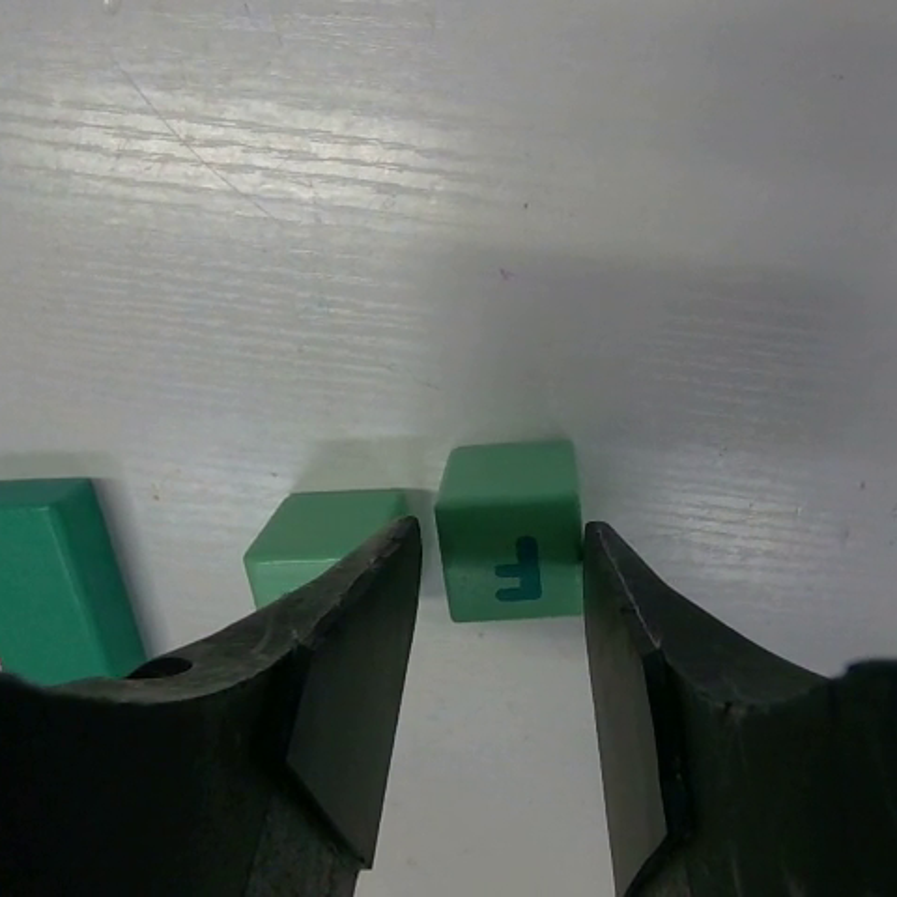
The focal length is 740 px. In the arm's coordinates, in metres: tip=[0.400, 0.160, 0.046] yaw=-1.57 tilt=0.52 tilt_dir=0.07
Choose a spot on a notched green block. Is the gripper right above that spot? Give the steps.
Notched green block: at (507, 505)
Going straight down, the gripper lands at: (498, 532)
Offset right in the image: about 0.002 m
Offset up in the image: about 0.006 m
Image right, in the arm's axes = (cos(yaw), sin(yaw)) = (cos(-1.57), sin(-1.57)) = (0.001, -1.000)
Image up, in the arm's axes = (-sin(yaw), cos(yaw)) = (1.000, 0.001)
Move = offset right * image right + offset up * image up = 0.002 * (0.001, -1.000) + 0.006 * (1.000, 0.001) = (0.006, -0.002) m
Target = tip + move = (0.400, 0.160) + (0.006, -0.002) = (0.406, 0.158) m
Distance to move = sqrt(0.006^2 + (-0.002)^2) = 0.006 m
Lined up (within 0.02 m)? 0.006 < 0.02, so yes
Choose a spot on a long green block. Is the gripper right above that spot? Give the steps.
Long green block: at (30, 541)
Going straight down, the gripper lands at: (498, 532)
Offset right in the image: about -0.111 m
Offset up in the image: about -0.011 m
Image right, in the arm's axes = (cos(yaw), sin(yaw)) = (cos(-1.57), sin(-1.57)) = (0.001, -1.000)
Image up, in the arm's axes = (-sin(yaw), cos(yaw)) = (1.000, 0.001)
Move = offset right * image right + offset up * image up = -0.111 * (0.001, -1.000) + (-0.011) * (1.000, 0.001) = (-0.011, 0.111) m
Target = tip + move = (0.400, 0.160) + (-0.011, 0.111) = (0.389, 0.271) m
Distance to move = sqrt((-0.011)^2 + 0.111^2) = 0.112 m
Lined up (within 0.02 m)? 0.112 >= 0.02, so no
